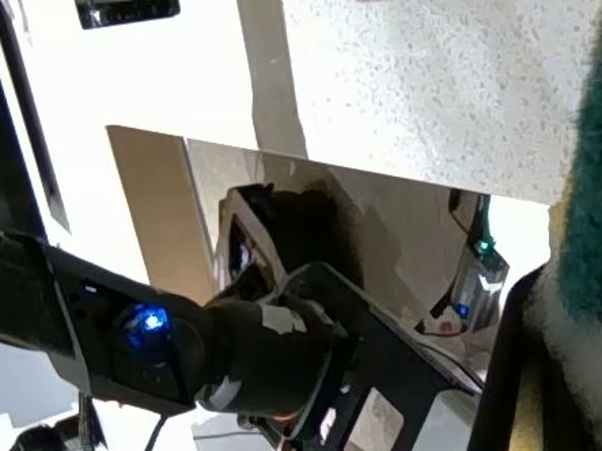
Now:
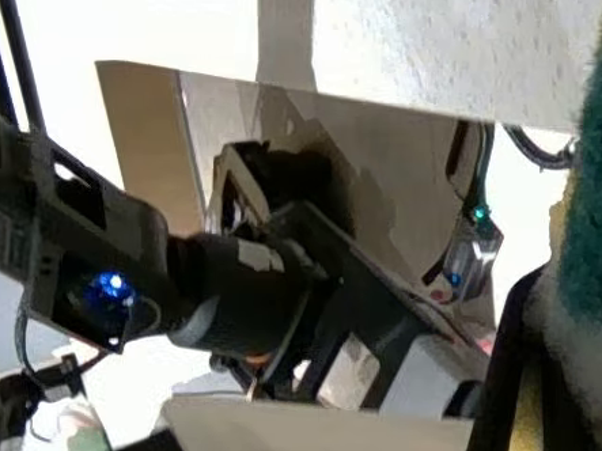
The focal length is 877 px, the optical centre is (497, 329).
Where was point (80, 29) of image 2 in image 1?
[91, 97]
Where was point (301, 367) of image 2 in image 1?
[326, 421]
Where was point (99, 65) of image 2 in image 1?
[109, 128]
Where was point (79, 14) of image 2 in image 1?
[90, 84]
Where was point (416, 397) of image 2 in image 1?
[440, 448]
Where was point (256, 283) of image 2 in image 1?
[279, 343]
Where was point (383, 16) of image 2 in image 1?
[394, 97]
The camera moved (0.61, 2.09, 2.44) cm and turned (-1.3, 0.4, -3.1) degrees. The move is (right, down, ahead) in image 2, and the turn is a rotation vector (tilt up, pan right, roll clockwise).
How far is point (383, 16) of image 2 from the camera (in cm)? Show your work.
Same point in image 1: (394, 97)
Lens distortion: small
Corrected for the turn = (394, 97) rotated by (1.3, -0.4, 3.1) degrees = (400, 70)
Shift in y = 70 - 16 = 54 px
Pixels from centre = 70 - 329 = -259 px
Depth = (focal length × move down - pixels from centre × move ahead) / shift = (877 × 2.09 - (-259) × 2.44) / 54 = (1832.93 - (-631.96)) / 54 = 2464.89 / 54 = 45.6 cm
